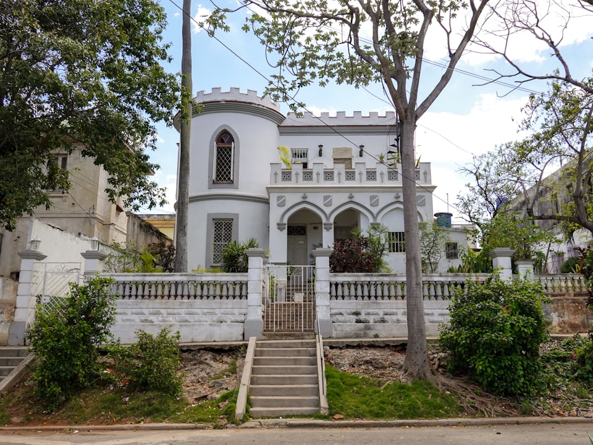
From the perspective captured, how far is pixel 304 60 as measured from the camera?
424 inches

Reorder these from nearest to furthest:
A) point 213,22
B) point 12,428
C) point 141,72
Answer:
1. point 12,428
2. point 213,22
3. point 141,72

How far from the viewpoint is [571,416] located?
7913 millimetres

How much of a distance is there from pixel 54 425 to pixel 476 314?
25.2 feet

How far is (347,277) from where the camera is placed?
11.3 metres

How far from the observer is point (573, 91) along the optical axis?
43.5ft

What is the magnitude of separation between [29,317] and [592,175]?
16.9 meters

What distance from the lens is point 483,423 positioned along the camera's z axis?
7.75 meters

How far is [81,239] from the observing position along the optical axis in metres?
16.6

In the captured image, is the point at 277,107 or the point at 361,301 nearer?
the point at 361,301

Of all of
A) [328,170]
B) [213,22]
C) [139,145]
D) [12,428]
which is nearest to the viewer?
[12,428]

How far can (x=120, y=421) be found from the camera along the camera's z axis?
26.5ft

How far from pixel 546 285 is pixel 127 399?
10.1 metres

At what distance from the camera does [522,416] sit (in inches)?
313

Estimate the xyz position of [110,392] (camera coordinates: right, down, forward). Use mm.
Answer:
(-3443, 3157, 8762)

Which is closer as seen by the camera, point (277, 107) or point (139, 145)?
point (139, 145)

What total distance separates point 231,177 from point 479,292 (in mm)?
12172

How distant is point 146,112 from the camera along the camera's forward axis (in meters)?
12.4

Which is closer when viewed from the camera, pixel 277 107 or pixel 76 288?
pixel 76 288

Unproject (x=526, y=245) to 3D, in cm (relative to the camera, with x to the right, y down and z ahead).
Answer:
(691, 68, 1407)

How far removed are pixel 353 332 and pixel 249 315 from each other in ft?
8.01

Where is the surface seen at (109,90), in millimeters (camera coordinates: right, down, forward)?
(-4533, -3200, 11458)

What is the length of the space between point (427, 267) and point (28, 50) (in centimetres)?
1240
